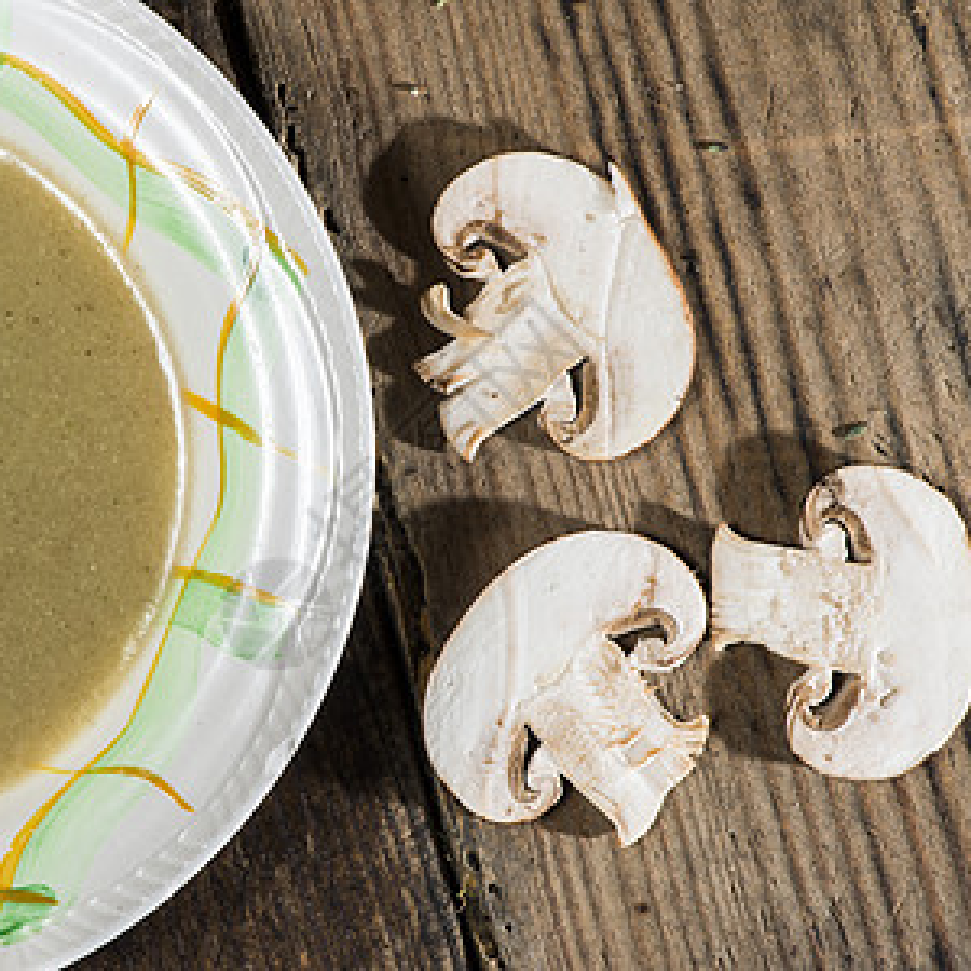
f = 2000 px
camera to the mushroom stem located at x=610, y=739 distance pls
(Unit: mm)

377 millimetres

